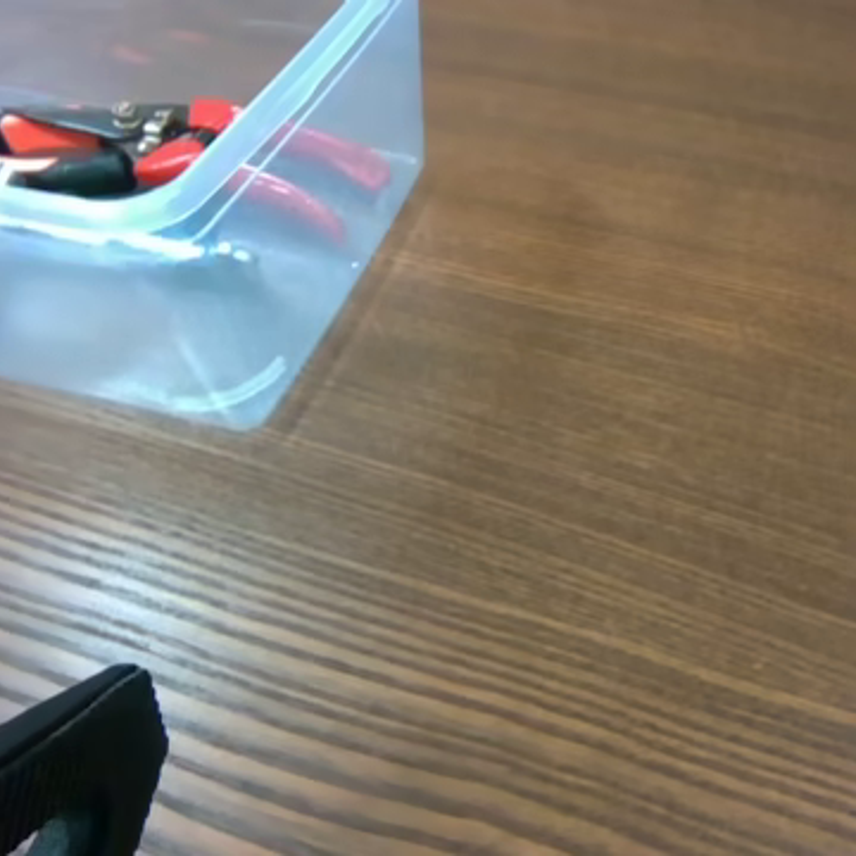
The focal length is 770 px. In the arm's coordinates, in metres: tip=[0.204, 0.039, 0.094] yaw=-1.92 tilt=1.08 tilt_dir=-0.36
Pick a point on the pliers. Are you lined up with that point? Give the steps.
Pliers: pixel (117, 150)
Spot straight below the gripper: (526, 851)
Error right in the image ≈ -0.178 m
Error up in the image ≈ 0.258 m
Image right, in the arm's axes = (cos(yaw), sin(yaw)) = (cos(-1.92), sin(-1.92)) = (-0.342, -0.940)
Image up, in the arm's axes = (-sin(yaw), cos(yaw)) = (0.940, -0.342)
Move = error right × image right + error up × image up = -0.178 × (-0.342, -0.940) + 0.258 × (0.940, -0.342) = (0.303, 0.079) m
Goal = tip + move = (0.204, 0.039) + (0.303, 0.079) = (0.507, 0.118) m
Length of the move = √(0.303² + 0.079²) = 0.313 m
Lined up (within 0.02 m)? 0.313 ≥ 0.02, so no
